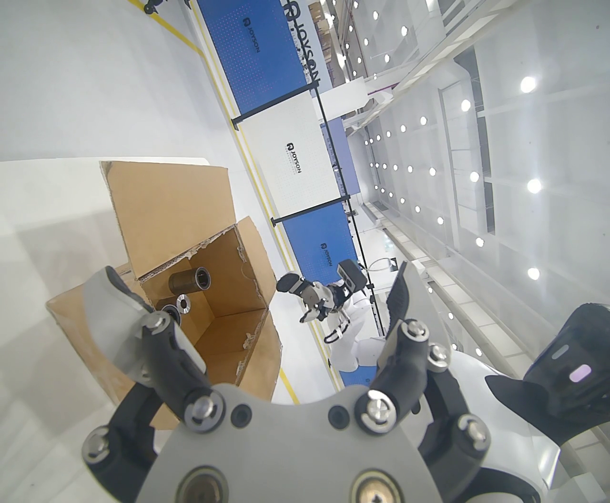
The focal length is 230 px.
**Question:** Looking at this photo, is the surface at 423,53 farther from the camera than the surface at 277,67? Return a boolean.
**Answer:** True

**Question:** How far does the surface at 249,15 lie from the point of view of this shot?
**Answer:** Approx. 2.46 m.

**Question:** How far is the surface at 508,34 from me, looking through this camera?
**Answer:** Approx. 3.27 m.

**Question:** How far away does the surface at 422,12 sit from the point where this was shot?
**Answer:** Approx. 4.07 m.

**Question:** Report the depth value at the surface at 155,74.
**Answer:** Approx. 1.65 m.

